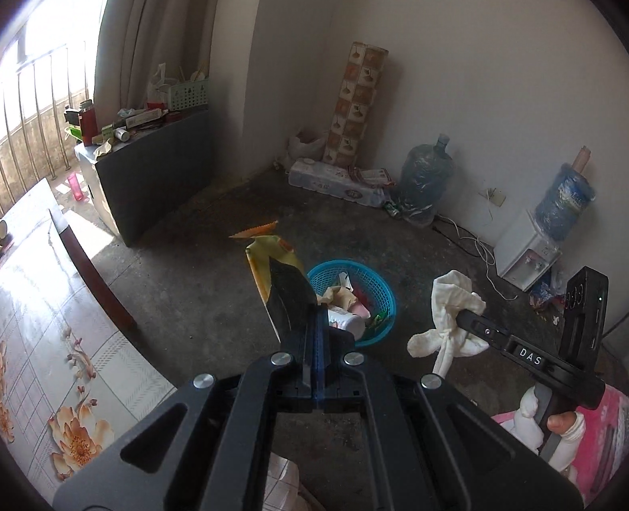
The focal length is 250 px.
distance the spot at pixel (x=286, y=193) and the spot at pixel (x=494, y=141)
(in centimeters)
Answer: About 115.7 centimeters.
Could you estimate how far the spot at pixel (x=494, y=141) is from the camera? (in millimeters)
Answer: About 936 millimeters.
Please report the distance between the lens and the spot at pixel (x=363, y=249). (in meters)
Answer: About 1.041 meters.
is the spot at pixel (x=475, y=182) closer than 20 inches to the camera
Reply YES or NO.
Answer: NO.
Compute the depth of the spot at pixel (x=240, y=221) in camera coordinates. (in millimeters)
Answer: About 1022 millimeters.
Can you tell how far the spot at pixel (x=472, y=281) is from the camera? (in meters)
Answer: About 1.034 meters.
